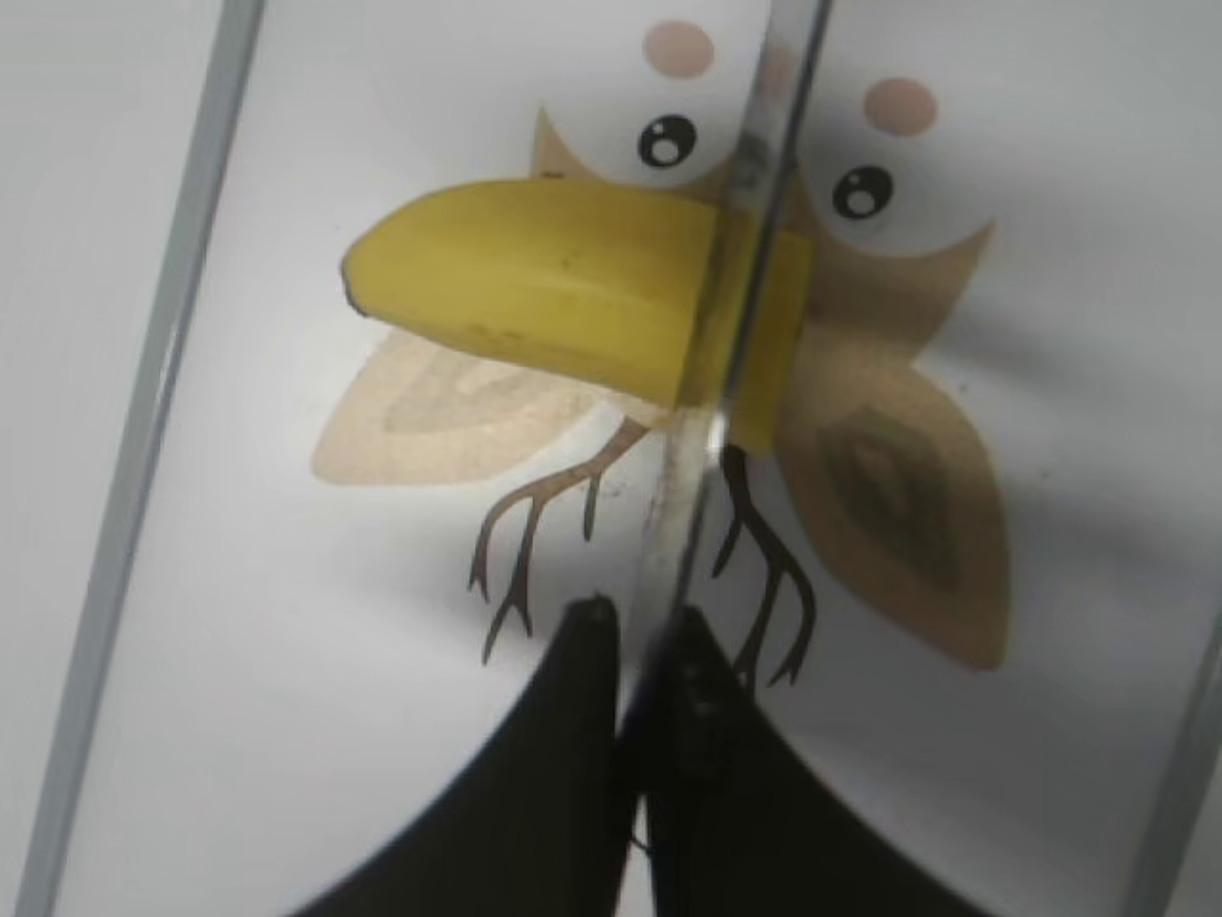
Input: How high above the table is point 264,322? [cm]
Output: About 0.0 centimeters
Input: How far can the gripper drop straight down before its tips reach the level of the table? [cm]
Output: About 6.3 centimeters
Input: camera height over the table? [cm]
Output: About 18.2 centimeters
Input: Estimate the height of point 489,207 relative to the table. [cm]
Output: About 2.6 centimeters
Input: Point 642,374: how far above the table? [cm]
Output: About 2.7 centimeters
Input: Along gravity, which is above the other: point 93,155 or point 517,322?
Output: Point 517,322
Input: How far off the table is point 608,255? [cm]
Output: About 3.0 centimeters
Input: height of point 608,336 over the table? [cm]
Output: About 2.9 centimeters
